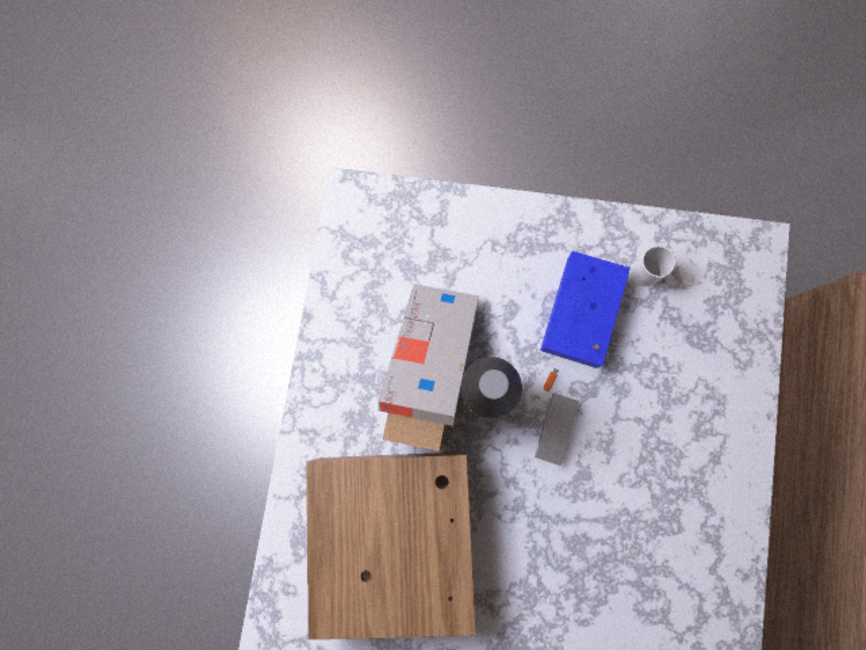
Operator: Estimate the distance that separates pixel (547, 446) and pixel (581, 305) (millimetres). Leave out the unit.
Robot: 190
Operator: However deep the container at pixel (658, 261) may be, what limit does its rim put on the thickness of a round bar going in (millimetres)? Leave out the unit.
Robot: 39
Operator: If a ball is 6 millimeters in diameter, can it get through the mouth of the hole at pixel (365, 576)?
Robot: Yes.
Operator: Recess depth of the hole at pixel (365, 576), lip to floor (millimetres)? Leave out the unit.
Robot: 13
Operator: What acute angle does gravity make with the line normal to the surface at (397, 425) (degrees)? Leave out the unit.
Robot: 0
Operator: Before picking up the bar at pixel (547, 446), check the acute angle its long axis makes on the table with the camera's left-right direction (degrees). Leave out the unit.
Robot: 72
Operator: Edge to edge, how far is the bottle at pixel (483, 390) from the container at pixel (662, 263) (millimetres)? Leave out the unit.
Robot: 219
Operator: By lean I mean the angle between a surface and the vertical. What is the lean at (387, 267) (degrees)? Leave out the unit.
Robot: 90
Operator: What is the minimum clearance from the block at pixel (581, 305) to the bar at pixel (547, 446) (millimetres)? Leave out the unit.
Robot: 50
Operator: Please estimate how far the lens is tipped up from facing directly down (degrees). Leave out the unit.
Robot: 10
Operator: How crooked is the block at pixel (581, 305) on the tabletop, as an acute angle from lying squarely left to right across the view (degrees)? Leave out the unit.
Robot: 72
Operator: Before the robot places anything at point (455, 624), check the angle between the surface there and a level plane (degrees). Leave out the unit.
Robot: 0
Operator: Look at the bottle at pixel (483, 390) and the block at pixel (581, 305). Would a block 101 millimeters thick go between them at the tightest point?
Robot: No.
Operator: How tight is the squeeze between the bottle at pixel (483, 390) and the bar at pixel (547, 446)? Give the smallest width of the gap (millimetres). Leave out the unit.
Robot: 49
